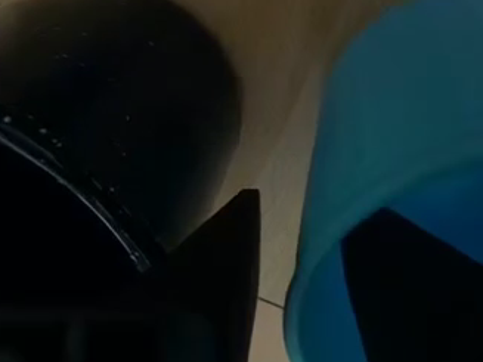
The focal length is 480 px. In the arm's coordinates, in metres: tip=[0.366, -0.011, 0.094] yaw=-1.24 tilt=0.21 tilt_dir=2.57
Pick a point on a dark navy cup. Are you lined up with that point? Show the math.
Dark navy cup: at (12, 204)
Going straight down, the gripper lands at: (309, 217)
Gap right in the image ≈ -0.098 m
Gap up in the image ≈ -0.023 m (measured in the arm's xy plane; from this camera angle, the point appears above the landing spot)
Image right, in the arm's axes = (cos(yaw), sin(yaw)) = (cos(-1.24), sin(-1.24)) = (0.325, -0.946)
Image up, in the arm's axes = (-sin(yaw), cos(yaw)) = (0.946, 0.325)
Move = gap right × image right + gap up × image up = -0.098 × (0.325, -0.946) + (-0.023) × (0.946, 0.325) = (-0.054, 0.085) m
Target = tip + move = (0.366, -0.011) + (-0.054, 0.085) = (0.312, 0.074) m
Length of the move = √((-0.054)² + 0.085²) = 0.101 m
Lined up (within 0.02 m)? 0.101 ≥ 0.02, so no
